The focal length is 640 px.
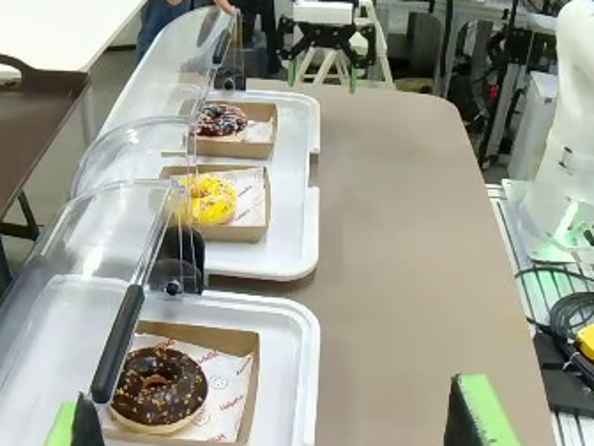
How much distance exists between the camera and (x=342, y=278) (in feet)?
2.429

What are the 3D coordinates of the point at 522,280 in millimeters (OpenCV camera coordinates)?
(367, 93, 996)

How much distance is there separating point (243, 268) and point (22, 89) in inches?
11.91

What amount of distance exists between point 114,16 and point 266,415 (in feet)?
3.721

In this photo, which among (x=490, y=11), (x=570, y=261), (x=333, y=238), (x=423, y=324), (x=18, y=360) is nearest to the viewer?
(x=18, y=360)

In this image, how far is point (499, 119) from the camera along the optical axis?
248.3 cm

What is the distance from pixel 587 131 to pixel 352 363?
1.918ft

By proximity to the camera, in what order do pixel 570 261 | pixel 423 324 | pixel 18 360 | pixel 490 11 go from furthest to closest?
1. pixel 490 11
2. pixel 570 261
3. pixel 423 324
4. pixel 18 360

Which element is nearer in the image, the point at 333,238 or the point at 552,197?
the point at 333,238

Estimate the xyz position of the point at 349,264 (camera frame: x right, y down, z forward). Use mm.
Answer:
(63, 49, 760)

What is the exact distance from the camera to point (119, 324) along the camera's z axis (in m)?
0.394

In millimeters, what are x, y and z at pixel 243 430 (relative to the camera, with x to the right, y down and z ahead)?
(-44, 183, 543)

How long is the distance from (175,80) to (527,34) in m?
1.980

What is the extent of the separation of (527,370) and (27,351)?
1.711ft

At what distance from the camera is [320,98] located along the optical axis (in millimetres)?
1100

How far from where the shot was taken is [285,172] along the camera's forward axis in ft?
2.912

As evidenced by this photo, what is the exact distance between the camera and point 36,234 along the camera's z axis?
192.2cm

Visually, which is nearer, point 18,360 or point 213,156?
point 18,360

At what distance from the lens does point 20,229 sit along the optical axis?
75.42 inches

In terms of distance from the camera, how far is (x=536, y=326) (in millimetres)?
903

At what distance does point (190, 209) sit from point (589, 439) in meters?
0.591

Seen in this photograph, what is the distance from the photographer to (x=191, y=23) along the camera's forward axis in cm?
90.5

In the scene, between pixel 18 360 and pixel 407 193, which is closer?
pixel 18 360
